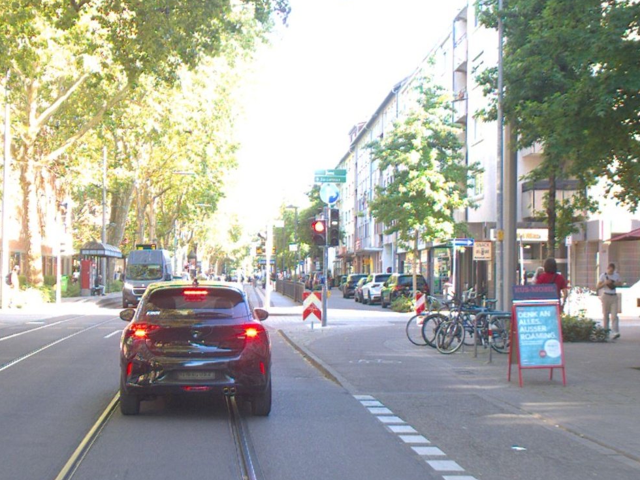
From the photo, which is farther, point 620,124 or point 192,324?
point 620,124

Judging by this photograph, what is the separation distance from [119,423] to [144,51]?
20.1 meters

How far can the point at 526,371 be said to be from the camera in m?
16.7

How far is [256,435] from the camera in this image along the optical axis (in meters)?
10.3

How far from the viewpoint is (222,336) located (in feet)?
36.0

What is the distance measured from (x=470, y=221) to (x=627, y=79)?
38.6 metres

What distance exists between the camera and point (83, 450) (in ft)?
29.9

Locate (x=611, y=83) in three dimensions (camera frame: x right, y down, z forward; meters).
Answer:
(4.27, -2.19, 15.98)

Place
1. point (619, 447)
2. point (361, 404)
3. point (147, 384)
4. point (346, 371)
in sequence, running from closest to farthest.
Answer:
1. point (619, 447)
2. point (147, 384)
3. point (361, 404)
4. point (346, 371)

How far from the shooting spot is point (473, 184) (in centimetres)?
4754

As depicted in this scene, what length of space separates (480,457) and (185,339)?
11.1ft

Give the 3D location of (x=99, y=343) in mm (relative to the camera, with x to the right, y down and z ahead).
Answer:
(-4977, 2217, 23449)

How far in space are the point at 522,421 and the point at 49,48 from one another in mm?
33494

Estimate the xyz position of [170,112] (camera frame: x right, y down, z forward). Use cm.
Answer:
(-756, -615, 5296)

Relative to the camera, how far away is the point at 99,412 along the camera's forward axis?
38.3 feet

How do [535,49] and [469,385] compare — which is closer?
[469,385]

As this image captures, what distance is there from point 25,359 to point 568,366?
9400 mm

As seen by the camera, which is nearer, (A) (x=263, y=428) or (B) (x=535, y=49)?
(A) (x=263, y=428)

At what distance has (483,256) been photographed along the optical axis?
49.8 metres

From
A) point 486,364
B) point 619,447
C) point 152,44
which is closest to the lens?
point 619,447

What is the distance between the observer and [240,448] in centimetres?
942

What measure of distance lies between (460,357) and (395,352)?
4.88 feet

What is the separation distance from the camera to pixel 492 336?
20917mm
